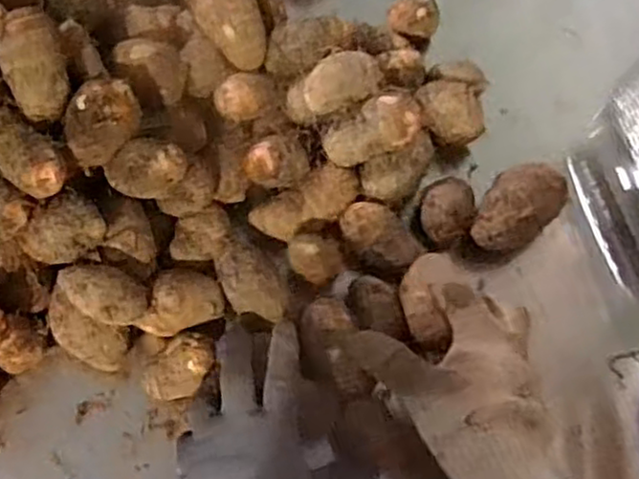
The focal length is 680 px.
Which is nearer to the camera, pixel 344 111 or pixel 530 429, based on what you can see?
pixel 530 429

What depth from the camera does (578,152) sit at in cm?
65.2

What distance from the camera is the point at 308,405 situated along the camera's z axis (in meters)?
0.49

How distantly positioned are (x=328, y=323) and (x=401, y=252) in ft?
0.28

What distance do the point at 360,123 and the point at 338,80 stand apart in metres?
0.04

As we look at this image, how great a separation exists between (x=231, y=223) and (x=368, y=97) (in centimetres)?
14.4

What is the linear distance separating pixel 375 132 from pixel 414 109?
0.03m

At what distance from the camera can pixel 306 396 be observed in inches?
19.21

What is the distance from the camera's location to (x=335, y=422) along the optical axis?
19.16 inches

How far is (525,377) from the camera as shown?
0.47 metres

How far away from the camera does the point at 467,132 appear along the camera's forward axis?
597 mm

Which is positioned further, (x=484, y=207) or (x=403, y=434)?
(x=484, y=207)

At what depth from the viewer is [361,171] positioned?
1.859ft

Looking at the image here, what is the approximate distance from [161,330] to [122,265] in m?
0.06

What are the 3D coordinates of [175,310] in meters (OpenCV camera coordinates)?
(-0.105, 0.051, 0.480)

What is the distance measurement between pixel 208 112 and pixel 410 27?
225 millimetres

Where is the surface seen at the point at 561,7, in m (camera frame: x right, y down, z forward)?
(0.221, -0.224, 0.712)

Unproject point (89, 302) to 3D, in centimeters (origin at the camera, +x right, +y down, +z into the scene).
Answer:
(-15.2, 4.2, 42.9)

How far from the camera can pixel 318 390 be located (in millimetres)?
488

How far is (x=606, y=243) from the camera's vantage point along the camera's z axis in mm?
627
